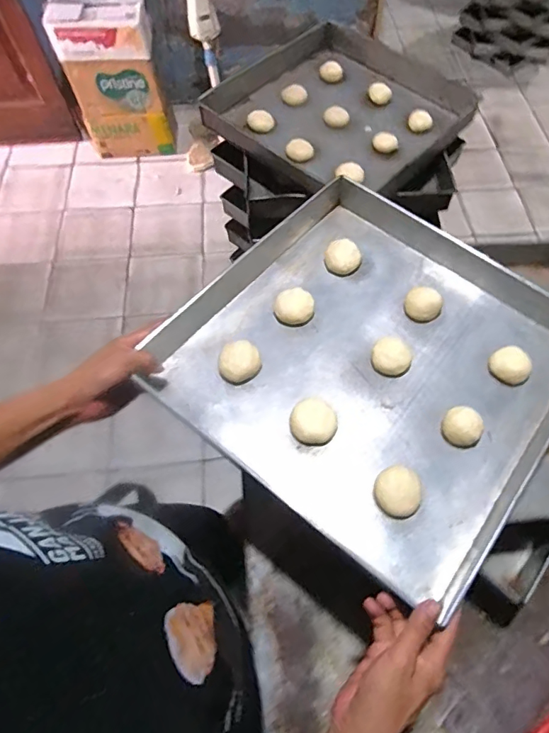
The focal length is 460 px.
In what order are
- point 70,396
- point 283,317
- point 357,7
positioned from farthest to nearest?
point 357,7 > point 283,317 > point 70,396

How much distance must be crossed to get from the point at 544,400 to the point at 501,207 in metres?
1.913

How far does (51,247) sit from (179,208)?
1.844ft

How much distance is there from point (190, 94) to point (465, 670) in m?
2.331

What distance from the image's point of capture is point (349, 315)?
67.0 cm

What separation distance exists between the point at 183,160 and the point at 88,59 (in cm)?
49.1

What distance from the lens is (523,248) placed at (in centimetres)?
77.4

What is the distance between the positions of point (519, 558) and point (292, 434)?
36.9 centimetres

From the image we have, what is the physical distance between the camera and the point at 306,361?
2.110ft

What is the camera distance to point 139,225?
210.9 centimetres

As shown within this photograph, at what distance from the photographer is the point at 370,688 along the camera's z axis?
1.279 ft

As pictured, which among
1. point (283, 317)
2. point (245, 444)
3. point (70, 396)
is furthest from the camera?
point (283, 317)

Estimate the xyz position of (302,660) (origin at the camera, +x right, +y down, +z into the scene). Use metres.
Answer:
(0.043, 0.403, 0.627)

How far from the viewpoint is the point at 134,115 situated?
6.868 feet

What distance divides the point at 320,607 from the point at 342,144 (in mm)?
954

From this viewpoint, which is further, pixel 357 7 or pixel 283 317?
pixel 357 7

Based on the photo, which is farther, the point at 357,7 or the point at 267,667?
the point at 357,7

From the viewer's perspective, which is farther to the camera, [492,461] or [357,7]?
[357,7]

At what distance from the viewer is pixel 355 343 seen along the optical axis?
0.649 metres

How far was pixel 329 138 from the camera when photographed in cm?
107.0

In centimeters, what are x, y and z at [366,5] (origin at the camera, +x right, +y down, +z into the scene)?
(42.3, -161.4, 199.4)

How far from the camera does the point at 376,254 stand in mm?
698

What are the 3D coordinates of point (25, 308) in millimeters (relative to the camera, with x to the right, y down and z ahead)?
(-957, -228, 1910)
